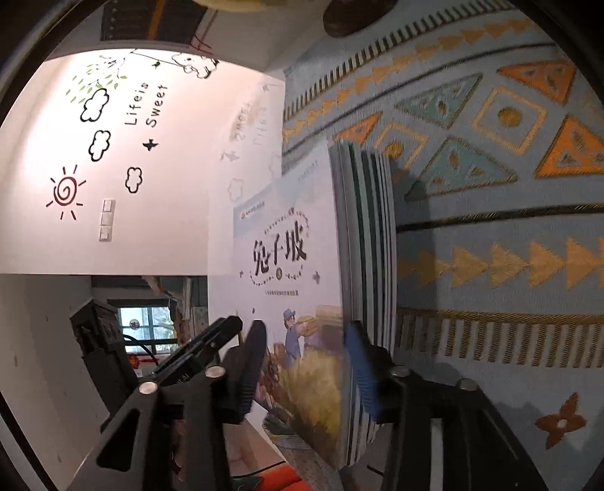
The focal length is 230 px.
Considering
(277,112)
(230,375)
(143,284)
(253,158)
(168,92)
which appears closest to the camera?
(230,375)

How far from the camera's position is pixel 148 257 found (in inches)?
45.96

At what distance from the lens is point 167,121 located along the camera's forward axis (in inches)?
45.46

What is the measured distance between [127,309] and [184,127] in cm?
406.3

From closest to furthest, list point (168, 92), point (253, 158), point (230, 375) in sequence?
1. point (230, 375)
2. point (253, 158)
3. point (168, 92)

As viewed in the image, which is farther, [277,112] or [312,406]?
[277,112]

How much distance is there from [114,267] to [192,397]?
4.781ft

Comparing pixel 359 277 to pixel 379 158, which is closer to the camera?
pixel 359 277

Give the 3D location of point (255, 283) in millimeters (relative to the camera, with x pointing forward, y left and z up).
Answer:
(225, 49, -15)

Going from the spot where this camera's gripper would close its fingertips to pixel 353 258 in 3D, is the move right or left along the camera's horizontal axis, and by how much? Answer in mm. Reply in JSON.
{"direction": "right", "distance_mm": 26}

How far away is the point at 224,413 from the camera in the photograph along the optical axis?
64 mm

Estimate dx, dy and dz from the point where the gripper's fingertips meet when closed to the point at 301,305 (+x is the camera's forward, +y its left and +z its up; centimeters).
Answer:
(3.2, 0.3, 1.0)

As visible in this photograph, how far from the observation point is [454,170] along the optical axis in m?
0.12

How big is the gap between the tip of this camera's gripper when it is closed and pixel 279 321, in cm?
6.2

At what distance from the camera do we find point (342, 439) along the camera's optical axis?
0.399ft

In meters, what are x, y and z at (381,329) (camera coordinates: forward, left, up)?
(0.147, -0.051, -0.041)

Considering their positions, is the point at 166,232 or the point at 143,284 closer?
the point at 166,232

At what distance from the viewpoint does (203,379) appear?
0.241 feet

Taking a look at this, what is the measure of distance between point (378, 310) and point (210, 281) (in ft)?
1.81

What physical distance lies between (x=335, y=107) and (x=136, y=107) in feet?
5.63

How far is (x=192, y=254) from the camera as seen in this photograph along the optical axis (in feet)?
4.37

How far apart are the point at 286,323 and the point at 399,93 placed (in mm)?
218

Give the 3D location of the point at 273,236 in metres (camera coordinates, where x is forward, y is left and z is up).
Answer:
(0.196, 0.027, 0.027)

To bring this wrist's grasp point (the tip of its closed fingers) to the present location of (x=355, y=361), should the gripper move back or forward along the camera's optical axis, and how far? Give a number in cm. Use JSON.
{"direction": "back", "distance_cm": 3.4}

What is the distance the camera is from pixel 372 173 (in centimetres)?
14.6

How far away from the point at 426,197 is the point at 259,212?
15.0 centimetres

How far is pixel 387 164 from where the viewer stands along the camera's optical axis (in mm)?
161
